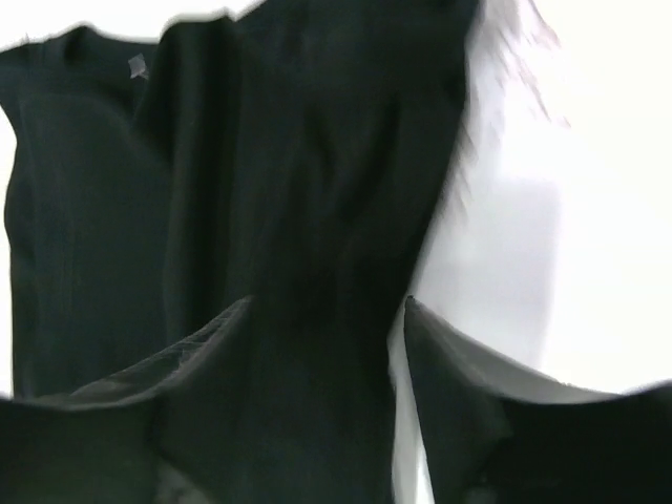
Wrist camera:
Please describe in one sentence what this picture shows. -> The picture shows a rumpled piece of black cloth on a bright white surface, with the dark fingers of a gripper visible along the bottom edge.
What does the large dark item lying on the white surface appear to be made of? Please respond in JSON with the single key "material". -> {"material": "fabric"}
Let me know the depth of point (269, 350). (in inches) Reply in plain English. -> The camera is separated from point (269, 350) by 6.7 inches.
how far is the black cloth at (264, 210) from point (269, 350) in real life
(in inches) Reply in plain English. -> The segment joining point (269, 350) and the black cloth at (264, 210) has a length of 2.3 inches.
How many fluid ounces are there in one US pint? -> 16 US fluid ounces.
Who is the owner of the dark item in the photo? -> Cannot be determined from the photo.
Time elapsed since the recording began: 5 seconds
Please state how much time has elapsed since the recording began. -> The elapsed time is 5 seconds.
